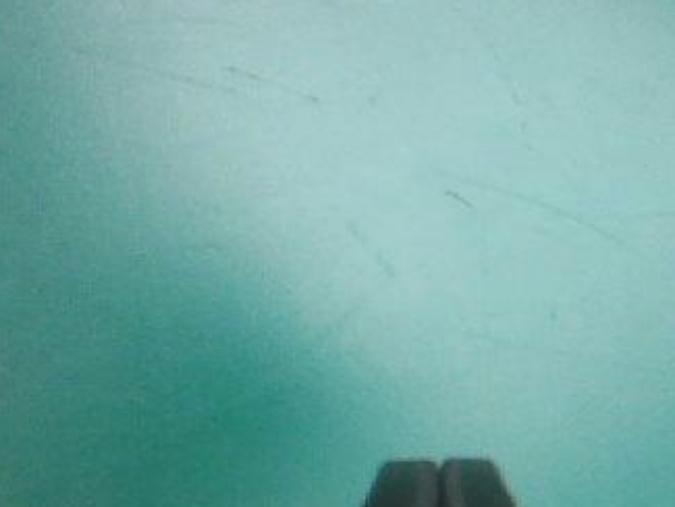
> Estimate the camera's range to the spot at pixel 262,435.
about 25 cm
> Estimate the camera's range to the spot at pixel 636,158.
about 26 cm
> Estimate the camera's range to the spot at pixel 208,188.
about 25 cm
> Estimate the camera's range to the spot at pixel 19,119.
about 24 cm
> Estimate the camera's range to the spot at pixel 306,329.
about 25 cm
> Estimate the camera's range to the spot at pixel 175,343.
about 25 cm
